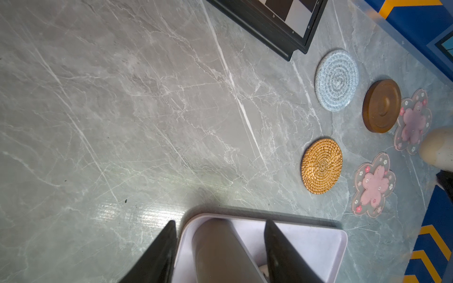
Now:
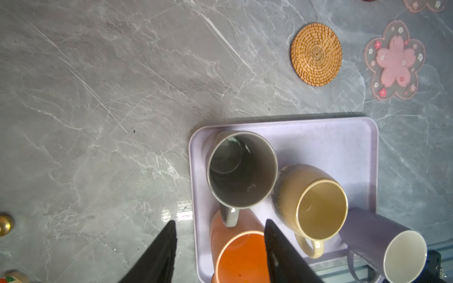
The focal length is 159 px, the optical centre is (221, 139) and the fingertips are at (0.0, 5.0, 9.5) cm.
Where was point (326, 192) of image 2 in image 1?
out of view
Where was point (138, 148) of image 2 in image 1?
[124, 220]
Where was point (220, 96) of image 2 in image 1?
[228, 183]
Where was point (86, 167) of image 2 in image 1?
[50, 232]
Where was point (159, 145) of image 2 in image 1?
[150, 221]
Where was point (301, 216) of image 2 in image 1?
out of view
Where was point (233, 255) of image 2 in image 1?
out of view
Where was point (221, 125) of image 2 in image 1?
[222, 217]
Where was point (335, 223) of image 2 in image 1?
out of view
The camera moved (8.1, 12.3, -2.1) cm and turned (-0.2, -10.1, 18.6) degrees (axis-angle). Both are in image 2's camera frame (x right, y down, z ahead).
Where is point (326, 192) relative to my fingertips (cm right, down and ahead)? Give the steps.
In image 1: out of view, so can't triangulate
Estimated depth ≈ 24.6 cm
Right of the camera ≈ 16.3 cm
Down from the camera ≈ 7.7 cm
From the fingertips = (right, down, depth) − fingertips = (16.3, 7.7, 24.6) − (0.0, 5.0, 9.5) = (16.3, 2.7, 15.1) cm
Is that point where the fingertips would close? no
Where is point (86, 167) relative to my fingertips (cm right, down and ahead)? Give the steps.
In image 1: (50, 232)
Lens distortion: small
Corrected for the turn = (50, 232) rotated by (0.2, 10.1, -18.6) degrees = (132, 258)
Disparity in y = 258 − 167 = 91 px
Pixels from centre = 258 − 139 = 119 px
Depth = (focal length × move down − pixels from centre × move ahead) / disparity = (159 × 12.3 − 119 × (-2.1)) / 91 = (1955.7 − (-249.9)) / 91 = 2205.6 / 91 = 24.2 cm
Right of the camera ≈ -20.6 cm
Down from the camera ≈ 4.1 cm
From the fingertips = (right, down, depth) − fingertips = (-20.6, 4.1, 24.2) − (0.0, 5.0, 9.5) = (-20.6, -0.9, 14.7) cm
Is that point where the fingertips would close? no
